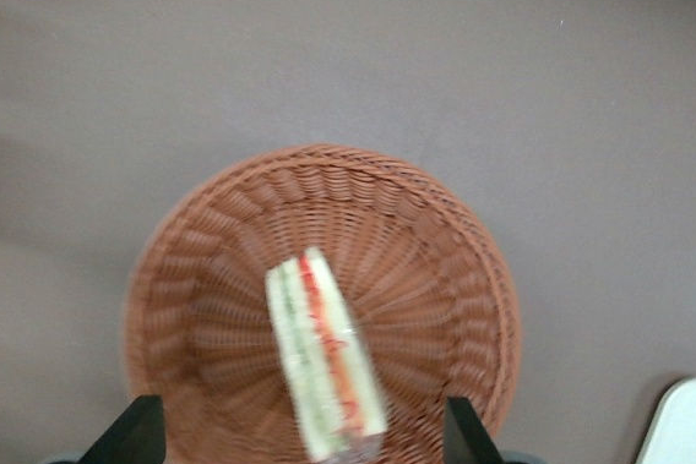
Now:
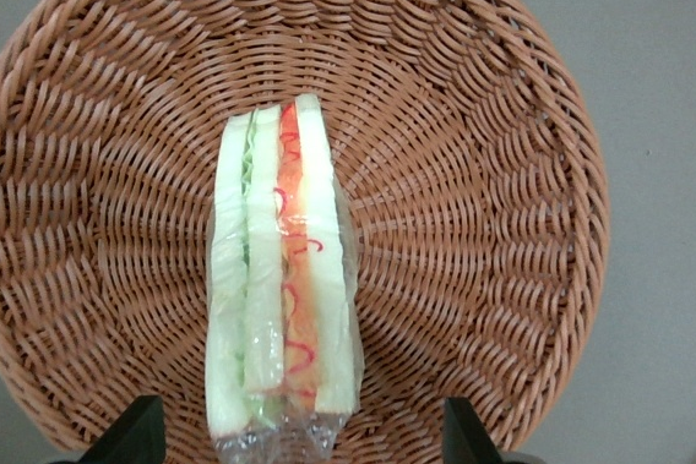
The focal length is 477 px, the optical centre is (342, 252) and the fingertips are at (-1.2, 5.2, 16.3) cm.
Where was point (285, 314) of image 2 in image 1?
[336, 388]
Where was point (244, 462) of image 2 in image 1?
out of view
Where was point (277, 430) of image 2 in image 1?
[348, 451]
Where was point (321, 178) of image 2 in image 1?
[335, 302]
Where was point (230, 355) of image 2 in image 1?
[313, 417]
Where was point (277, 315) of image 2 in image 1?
[333, 390]
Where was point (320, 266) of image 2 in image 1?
[347, 356]
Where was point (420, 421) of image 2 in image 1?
[436, 428]
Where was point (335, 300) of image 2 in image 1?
[361, 373]
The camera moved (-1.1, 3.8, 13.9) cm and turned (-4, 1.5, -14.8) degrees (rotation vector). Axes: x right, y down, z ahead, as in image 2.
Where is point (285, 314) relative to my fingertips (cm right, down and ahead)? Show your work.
Match in image 1: (336, 388)
Lens distortion: small
With the camera's turn undone = (336, 388) rotated by (4, -1.5, 14.8) degrees = (294, 346)
Parallax in y = 346 - 314 = 32 px
Pixels from centre = 346 - 252 = 94 px
Depth = (focal length * move down - pixels from centre * move ahead) / parallax = (477 * 3.8 - 94 * 13.9) / 32 = (1812.6 - 1306.6) / 32 = 506 / 32 = 15.8 cm
Right of the camera = (x - centre x) * depth / focal length = (285 - 342) * 15.8 / 477 = -1.9 cm
Down from the camera = (y - centre y) * depth / focal length = (314 - 252) * 15.8 / 477 = 2.1 cm
Offset = (right, down, depth) - fingertips = (-1.9, 2.1, 15.8) - (-1.2, 5.2, 16.3) = (-0.7, -3.1, -0.5) cm
Between the fingers? no
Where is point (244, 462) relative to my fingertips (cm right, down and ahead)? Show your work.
Match in image 1: out of view, so can't triangulate
Depth by eye ~ 14.9 cm
Right of the camera = (x - centre x) * depth / focal length = (244 - 342) * 14.9 / 477 = -3.1 cm
Down from the camera = (y - centre y) * depth / focal length = (462 - 252) * 14.9 / 477 = 6.6 cm
Offset = (right, down, depth) - fingertips = (-3.1, 6.6, 14.9) - (-1.2, 5.2, 16.3) = (-1.9, 1.4, -1.4) cm
Between the fingers? maybe
